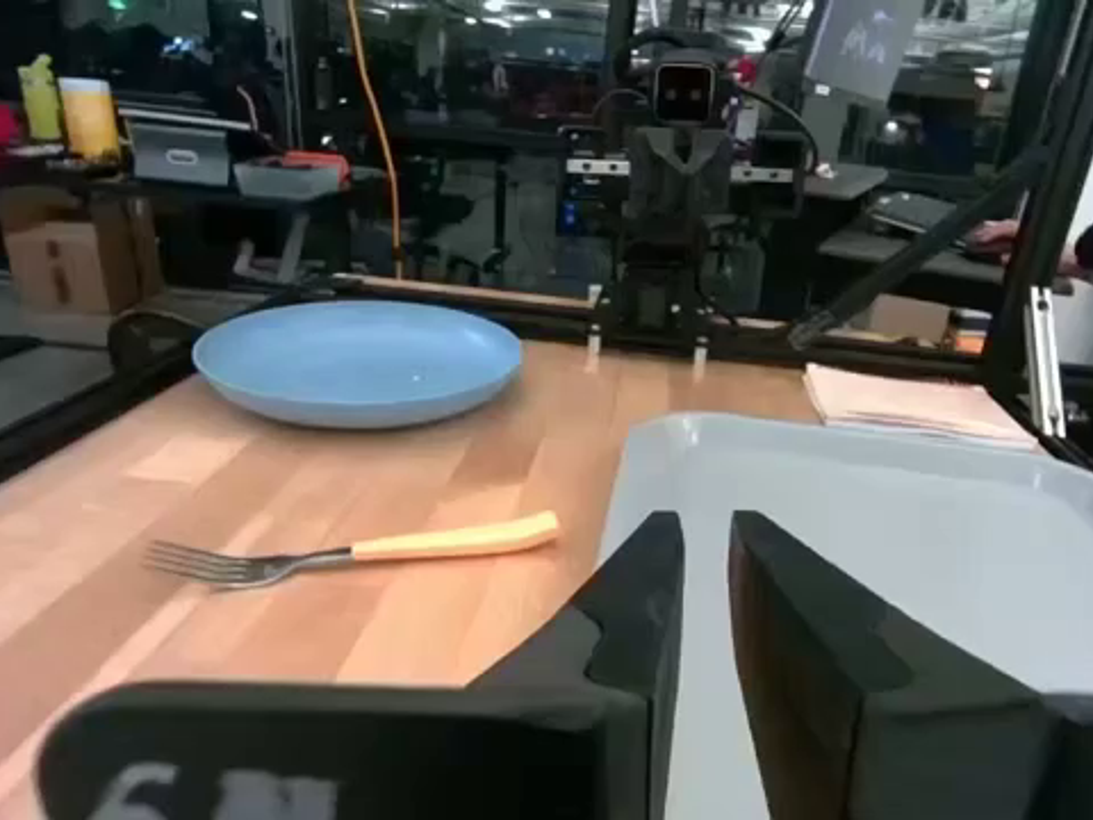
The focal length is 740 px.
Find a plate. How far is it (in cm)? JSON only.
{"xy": [358, 365], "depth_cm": 65.3}
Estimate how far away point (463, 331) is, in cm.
69.9
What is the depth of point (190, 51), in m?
3.191
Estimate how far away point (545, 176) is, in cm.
336.9
